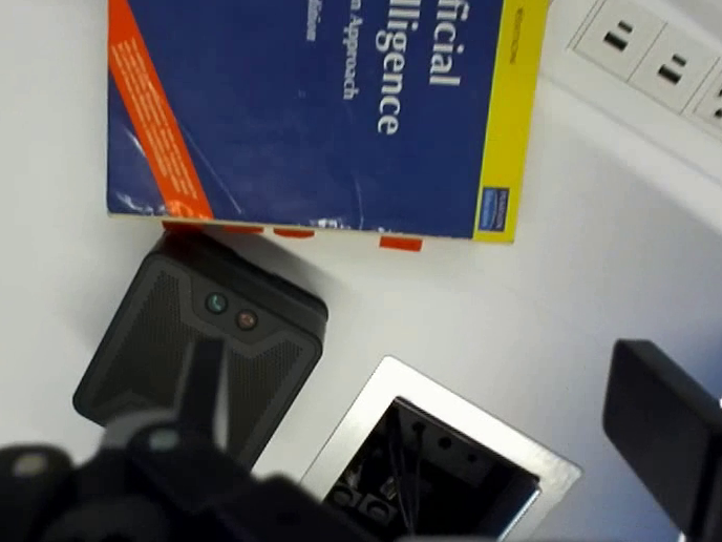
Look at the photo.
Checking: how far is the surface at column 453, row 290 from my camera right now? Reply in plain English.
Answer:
Looks like 532 millimeters.
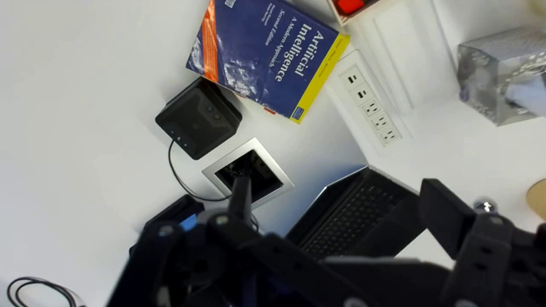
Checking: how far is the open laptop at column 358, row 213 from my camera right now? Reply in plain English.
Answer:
Looks like 797 millimeters.
